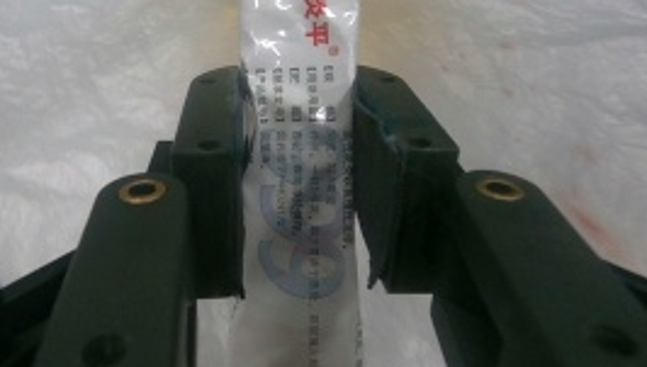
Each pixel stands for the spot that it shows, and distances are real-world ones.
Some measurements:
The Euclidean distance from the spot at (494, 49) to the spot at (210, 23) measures 0.12 metres.
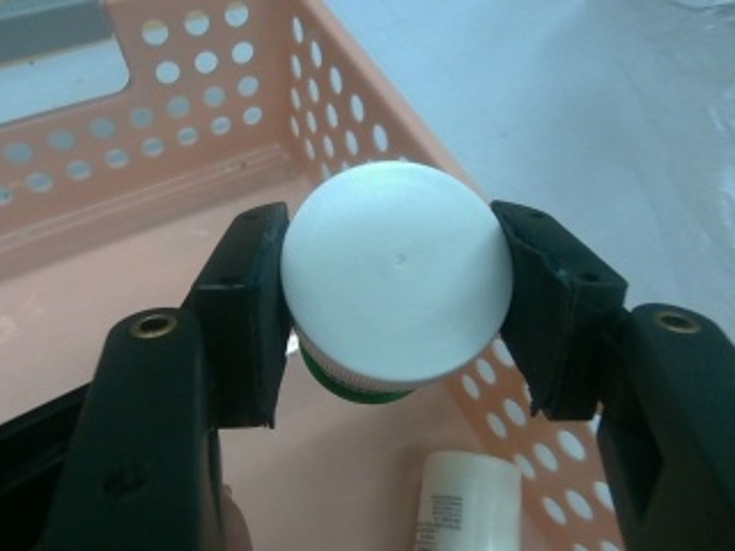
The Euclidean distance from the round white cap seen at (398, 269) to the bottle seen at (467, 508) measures 0.10 metres.
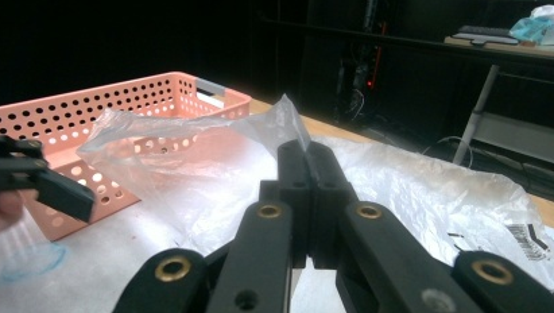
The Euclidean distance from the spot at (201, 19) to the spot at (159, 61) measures 0.28 metres.
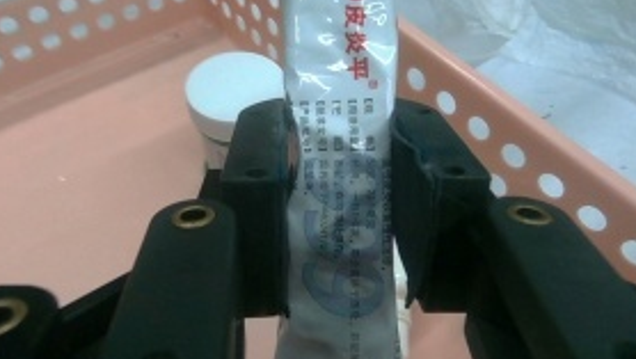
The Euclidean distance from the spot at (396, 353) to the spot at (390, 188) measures 0.03 metres.
